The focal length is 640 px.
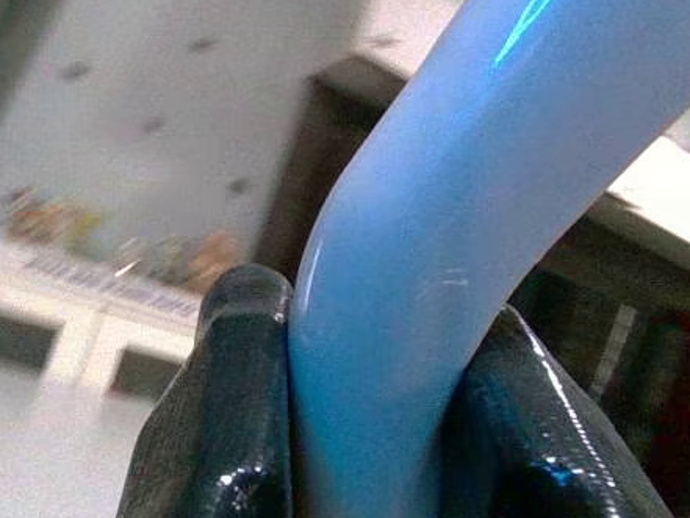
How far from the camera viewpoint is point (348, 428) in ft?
0.23

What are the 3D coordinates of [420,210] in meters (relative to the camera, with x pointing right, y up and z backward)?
(0.007, 0.005, -0.063)

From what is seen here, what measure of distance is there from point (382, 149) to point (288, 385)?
0.094ft

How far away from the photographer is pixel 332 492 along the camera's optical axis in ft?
0.24

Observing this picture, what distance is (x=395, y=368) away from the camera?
0.07 metres

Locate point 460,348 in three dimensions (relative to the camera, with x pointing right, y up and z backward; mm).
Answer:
(12, -9, -67)

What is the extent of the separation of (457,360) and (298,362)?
1.8 centimetres

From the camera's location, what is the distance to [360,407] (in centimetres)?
6.9

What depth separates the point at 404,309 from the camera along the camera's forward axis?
0.07 m

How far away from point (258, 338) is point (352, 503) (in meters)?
0.02

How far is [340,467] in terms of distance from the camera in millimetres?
72

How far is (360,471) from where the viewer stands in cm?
7.2

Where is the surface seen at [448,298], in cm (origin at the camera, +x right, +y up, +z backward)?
(1.0, -0.4, -6.5)

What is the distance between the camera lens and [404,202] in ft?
0.21

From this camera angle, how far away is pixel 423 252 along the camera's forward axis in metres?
0.06
